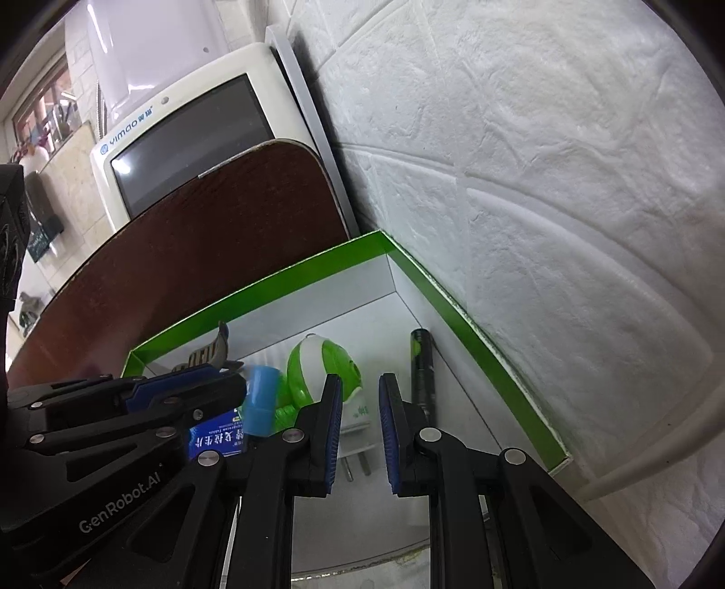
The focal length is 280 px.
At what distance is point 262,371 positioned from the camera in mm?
140

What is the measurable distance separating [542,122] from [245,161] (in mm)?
186

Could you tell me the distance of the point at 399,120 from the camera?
104mm

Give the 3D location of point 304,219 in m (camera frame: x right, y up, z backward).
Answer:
(-0.044, 0.068, -0.204)

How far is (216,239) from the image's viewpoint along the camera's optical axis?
19.1cm

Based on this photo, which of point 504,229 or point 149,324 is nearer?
point 504,229

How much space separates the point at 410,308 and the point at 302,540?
7.46 inches

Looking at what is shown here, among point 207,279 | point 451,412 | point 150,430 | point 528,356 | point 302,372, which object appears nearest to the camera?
point 150,430

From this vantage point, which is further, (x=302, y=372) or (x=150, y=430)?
(x=302, y=372)

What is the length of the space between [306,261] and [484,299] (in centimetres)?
14.4

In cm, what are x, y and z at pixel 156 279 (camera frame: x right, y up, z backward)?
(-17.3, 2.5, -18.9)

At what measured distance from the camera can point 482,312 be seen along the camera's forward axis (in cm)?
11.6

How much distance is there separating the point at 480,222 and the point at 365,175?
0.130 metres

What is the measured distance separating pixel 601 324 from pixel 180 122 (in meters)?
0.301

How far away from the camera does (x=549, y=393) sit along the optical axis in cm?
8.2

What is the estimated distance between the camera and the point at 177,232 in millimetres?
176

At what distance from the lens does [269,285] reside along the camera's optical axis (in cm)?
21.5

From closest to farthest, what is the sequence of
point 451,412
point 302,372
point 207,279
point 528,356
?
1. point 528,356
2. point 302,372
3. point 451,412
4. point 207,279

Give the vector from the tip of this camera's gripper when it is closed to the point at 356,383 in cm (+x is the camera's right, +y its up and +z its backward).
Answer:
(-0.4, -0.6, -2.6)

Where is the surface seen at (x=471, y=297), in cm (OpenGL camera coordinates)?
(5.1, 0.5, -12.2)

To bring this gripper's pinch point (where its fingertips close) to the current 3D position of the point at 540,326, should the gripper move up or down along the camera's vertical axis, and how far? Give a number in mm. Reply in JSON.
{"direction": "up", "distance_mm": 31}

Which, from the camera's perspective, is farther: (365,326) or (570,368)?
(365,326)

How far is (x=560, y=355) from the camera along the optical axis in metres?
0.071

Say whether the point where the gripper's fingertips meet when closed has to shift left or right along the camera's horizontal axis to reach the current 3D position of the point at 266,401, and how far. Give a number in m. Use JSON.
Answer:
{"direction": "left", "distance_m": 0.050}

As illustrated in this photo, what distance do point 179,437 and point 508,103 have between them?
12.9 cm

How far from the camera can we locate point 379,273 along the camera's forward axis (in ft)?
0.784

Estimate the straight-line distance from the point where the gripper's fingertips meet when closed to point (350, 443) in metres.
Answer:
0.040
